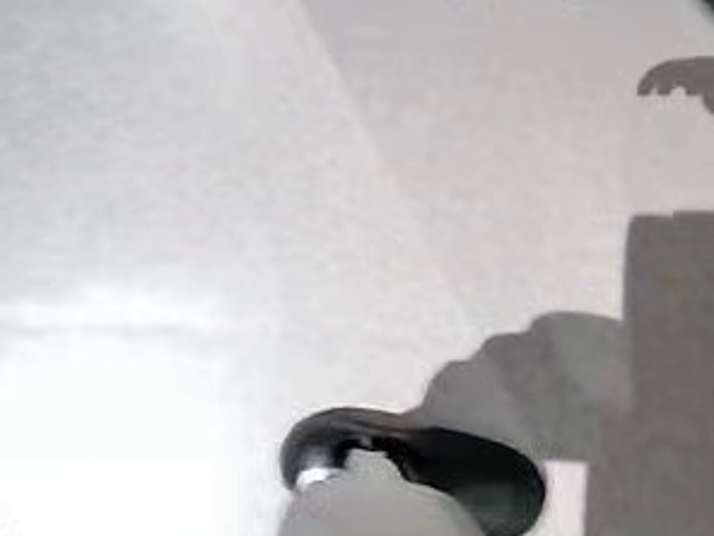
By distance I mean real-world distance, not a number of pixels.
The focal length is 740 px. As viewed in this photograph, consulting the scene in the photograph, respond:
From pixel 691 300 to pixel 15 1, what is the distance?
1.956ft

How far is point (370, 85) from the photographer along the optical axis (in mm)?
619

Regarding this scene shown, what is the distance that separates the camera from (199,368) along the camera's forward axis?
0.58m

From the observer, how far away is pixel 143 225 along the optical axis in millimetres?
609

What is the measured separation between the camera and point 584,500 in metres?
0.54

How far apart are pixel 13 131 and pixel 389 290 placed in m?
0.31

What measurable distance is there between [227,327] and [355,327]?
0.305 ft

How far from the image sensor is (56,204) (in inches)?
24.33

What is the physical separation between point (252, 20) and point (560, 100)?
26.7 centimetres

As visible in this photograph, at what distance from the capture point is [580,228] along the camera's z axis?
581 millimetres

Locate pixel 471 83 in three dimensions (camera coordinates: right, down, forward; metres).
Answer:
(0.097, -0.158, 0.613)

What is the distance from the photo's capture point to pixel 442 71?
2.026ft

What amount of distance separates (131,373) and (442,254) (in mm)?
240

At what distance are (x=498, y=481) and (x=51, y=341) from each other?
0.34 m

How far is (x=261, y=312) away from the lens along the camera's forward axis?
0.59 m

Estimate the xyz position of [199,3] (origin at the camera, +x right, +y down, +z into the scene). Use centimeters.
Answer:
(-12.6, -22.0, 64.6)

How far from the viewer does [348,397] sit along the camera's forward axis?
56.7 cm

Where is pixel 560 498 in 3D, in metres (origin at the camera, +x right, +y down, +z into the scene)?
(0.153, 0.173, 0.543)
